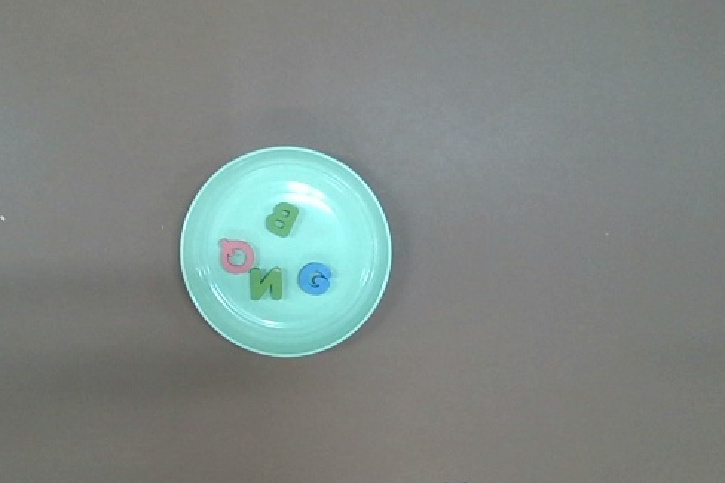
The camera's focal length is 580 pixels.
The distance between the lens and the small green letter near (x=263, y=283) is 22.1 inches.
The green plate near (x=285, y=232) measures 7.7 inches across.
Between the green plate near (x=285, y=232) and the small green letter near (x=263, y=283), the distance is 2.1 inches.
